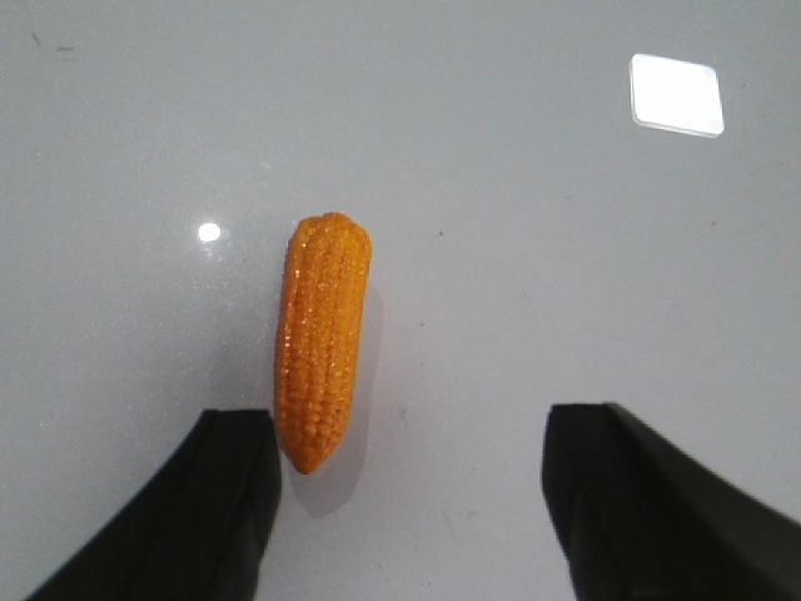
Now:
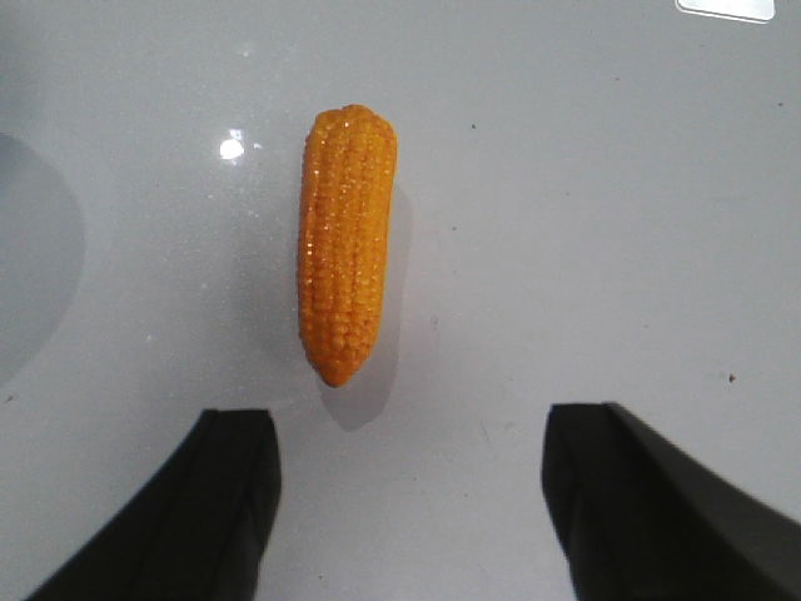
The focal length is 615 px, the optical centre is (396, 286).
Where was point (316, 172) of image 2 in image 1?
[296, 271]
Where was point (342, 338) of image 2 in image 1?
[314, 426]
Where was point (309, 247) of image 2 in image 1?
[287, 339]
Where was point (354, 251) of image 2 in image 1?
[329, 344]
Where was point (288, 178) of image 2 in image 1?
[269, 275]
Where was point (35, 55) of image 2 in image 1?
[40, 158]
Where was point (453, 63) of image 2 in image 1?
[422, 177]
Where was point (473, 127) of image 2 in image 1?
[440, 233]
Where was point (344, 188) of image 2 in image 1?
[322, 286]
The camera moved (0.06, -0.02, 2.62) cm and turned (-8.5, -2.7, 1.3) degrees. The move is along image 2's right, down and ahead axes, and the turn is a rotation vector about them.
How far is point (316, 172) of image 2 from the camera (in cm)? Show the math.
Same point in image 1: (296, 271)
Lens distortion: small
Corrected for the turn = (296, 271) rotated by (8.5, 2.7, -1.3) degrees = (323, 181)
Shift in y = 181 − 172 = 9 px, too small to triangulate
Depth by eye ≈ 29.0 cm
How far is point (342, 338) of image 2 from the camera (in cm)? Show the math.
Same point in image 1: (314, 426)
Lens distortion: small
Corrected for the turn = (314, 426) rotated by (8.5, 2.7, -1.3) degrees = (347, 333)
Shift in x = 347 − 342 = 5 px, too small to triangulate
Depth by eye ≈ 27.4 cm
